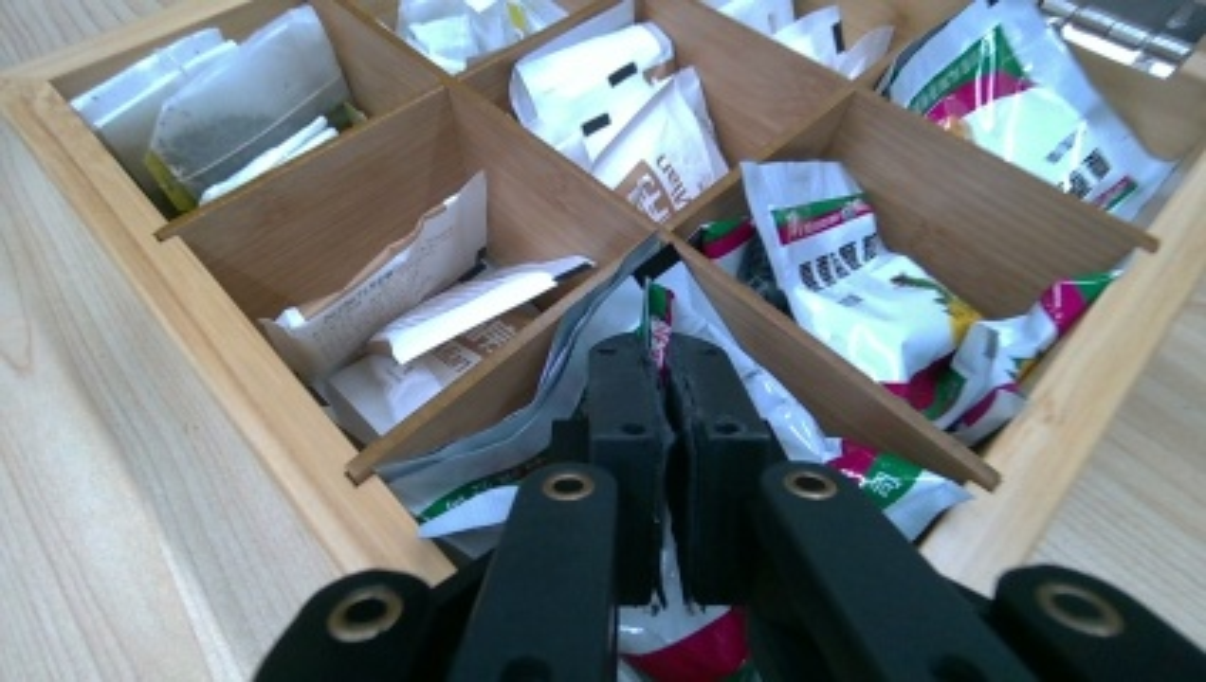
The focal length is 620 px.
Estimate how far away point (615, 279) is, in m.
0.112
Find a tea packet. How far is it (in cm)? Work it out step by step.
Location: (274, 86)
Endpoints: (152, 169), (332, 45)
Apparent span = sqrt((332 - 152)^2 + (169 - 45)^2) = 219 px
True span ≈ 5.9 cm
Depth = focal length * true span / apparent span = 620 * 5.9 / 219 = 16.7 cm
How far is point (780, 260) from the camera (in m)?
0.118
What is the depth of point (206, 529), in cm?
16.4
